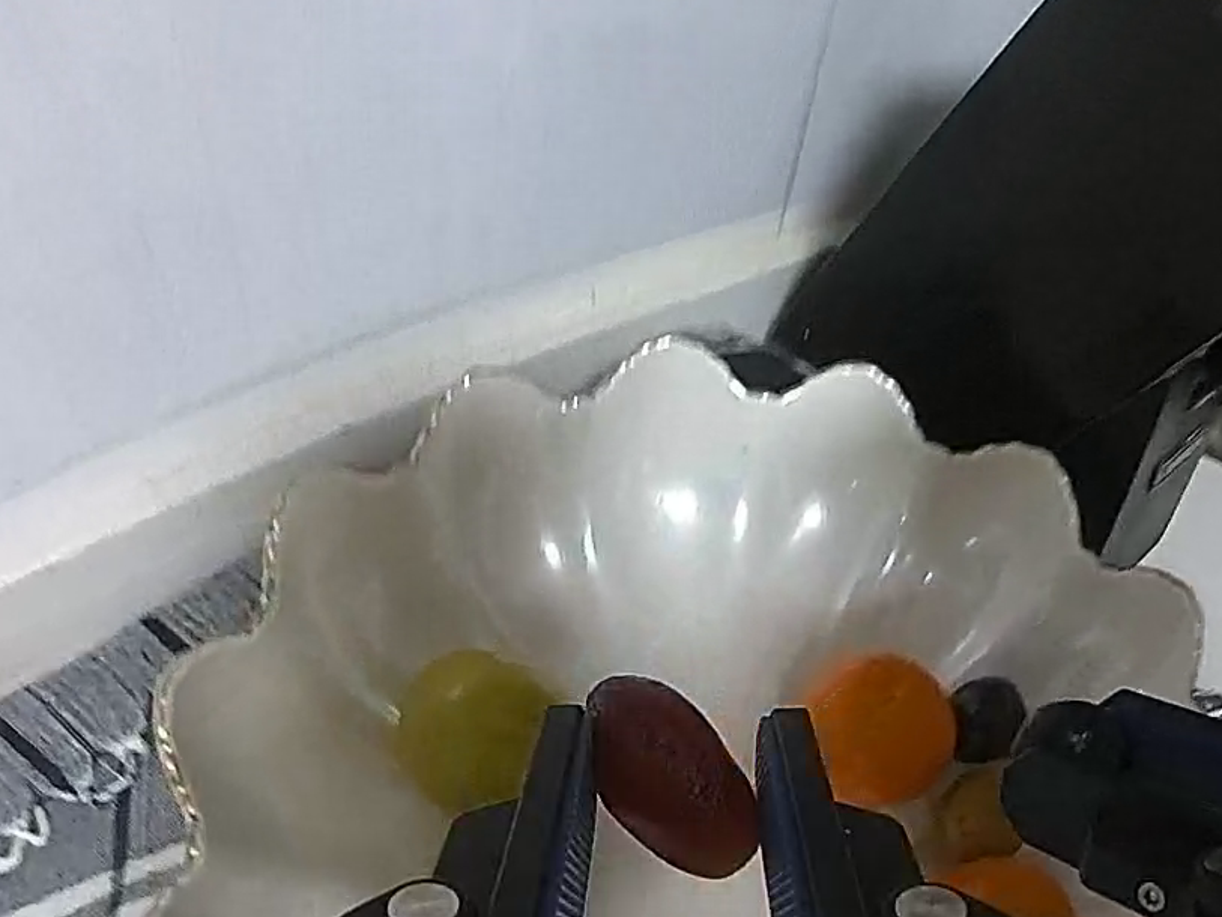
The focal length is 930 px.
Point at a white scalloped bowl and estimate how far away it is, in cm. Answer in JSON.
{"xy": [687, 472], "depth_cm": 28.8}
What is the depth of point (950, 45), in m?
0.360
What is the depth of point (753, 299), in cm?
37.1
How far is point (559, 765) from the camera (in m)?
0.104
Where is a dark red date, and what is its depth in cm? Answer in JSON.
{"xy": [672, 776], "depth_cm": 11.7}
